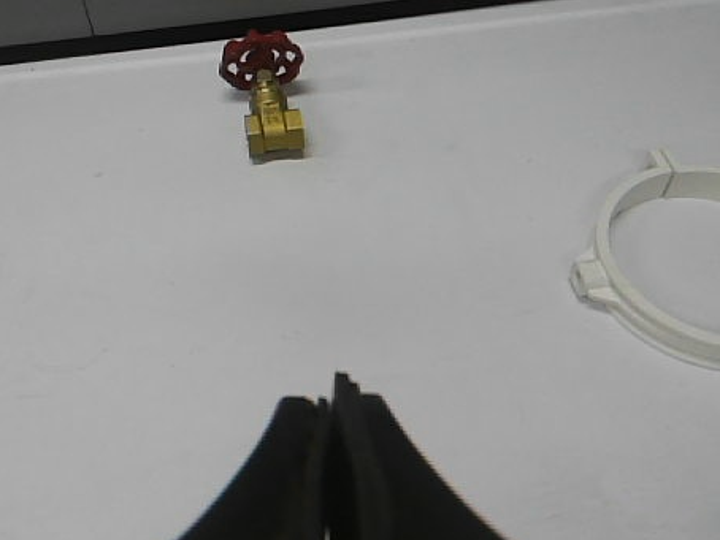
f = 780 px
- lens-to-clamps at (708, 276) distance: 41.8 cm
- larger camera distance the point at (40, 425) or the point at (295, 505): the point at (40, 425)
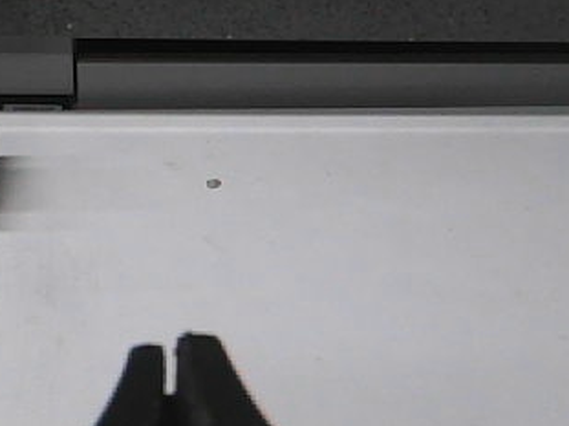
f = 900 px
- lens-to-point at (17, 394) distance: 37.7 cm
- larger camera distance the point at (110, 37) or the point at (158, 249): the point at (110, 37)
